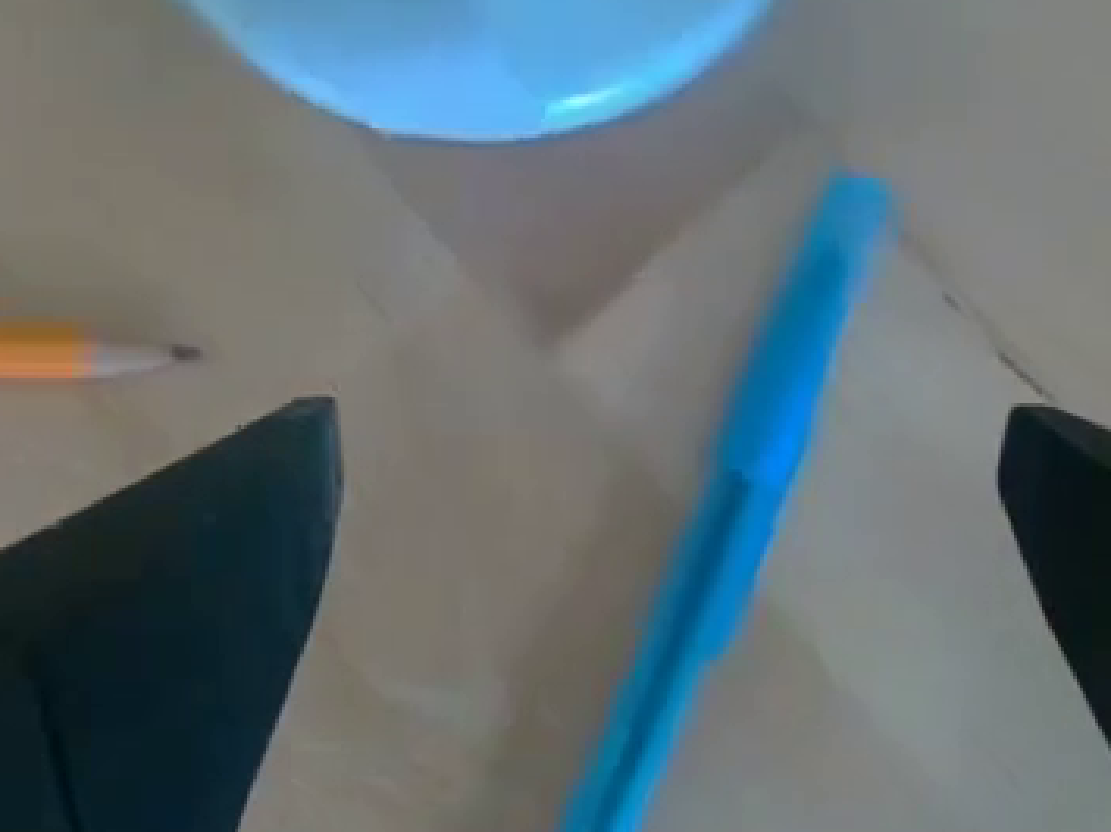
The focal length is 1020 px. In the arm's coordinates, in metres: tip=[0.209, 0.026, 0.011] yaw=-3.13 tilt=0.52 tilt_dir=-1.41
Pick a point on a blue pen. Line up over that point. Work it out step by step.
Blue pen: at (724, 498)
Where the gripper would land: (688, 455)
Gap right in the picture: about 0.005 m
Gap up in the picture: about -0.006 m
Picture right, in the arm's axes = (cos(yaw), sin(yaw)) = (cos(-3.13), sin(-3.13)) = (-1.000, -0.012)
Picture up, in the arm's axes = (-sin(yaw), cos(yaw)) = (0.012, -1.000)
Move = gap right * picture right + gap up * picture up = 0.005 * (-1.000, -0.012) + (-0.006) * (0.012, -1.000) = (-0.005, 0.006) m
New position = tip + move = (0.209, 0.026) + (-0.005, 0.006) = (0.204, 0.032) m
Length of the move = sqrt((-0.005)^2 + 0.006^2) = 0.008 m
Lined up already (within 0.02 m)? 0.008 < 0.02, so yes
